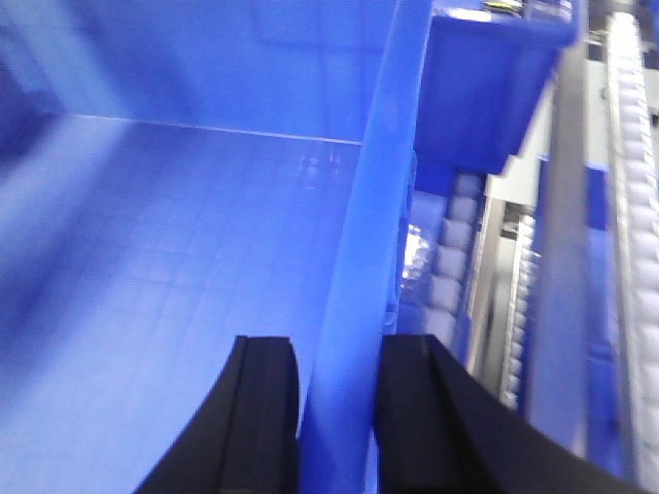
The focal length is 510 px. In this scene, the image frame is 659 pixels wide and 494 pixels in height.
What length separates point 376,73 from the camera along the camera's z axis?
1.038 feet

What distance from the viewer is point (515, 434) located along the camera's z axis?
7.7 cm

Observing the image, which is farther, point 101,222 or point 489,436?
point 101,222

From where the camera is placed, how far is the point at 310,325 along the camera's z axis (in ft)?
0.974

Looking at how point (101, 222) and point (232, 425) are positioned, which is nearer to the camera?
point (232, 425)

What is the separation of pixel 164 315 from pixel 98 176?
0.136 m

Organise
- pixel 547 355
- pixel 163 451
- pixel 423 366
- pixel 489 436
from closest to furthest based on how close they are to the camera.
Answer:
pixel 489 436
pixel 423 366
pixel 163 451
pixel 547 355

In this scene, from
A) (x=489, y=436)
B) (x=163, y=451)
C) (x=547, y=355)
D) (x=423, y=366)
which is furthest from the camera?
(x=547, y=355)

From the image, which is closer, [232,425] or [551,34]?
[232,425]

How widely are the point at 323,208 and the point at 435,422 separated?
0.855 feet

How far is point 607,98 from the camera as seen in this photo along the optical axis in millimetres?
606

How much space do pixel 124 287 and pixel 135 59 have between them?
161 millimetres

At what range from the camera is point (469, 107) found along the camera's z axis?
46.1 centimetres

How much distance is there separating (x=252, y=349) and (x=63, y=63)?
1.168ft

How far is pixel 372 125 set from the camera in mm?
188

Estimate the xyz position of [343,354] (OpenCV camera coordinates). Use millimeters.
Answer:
(3, 27, 113)

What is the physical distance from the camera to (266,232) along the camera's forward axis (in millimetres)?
341

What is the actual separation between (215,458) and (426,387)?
0.141 feet

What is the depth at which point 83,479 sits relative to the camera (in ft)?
0.860

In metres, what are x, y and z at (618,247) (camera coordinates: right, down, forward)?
(0.260, 0.013, 0.464)

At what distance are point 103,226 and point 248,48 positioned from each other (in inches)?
6.13

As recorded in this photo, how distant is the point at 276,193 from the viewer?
0.355m

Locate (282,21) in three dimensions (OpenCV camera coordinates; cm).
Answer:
(-2.8, -12.9, 31.2)
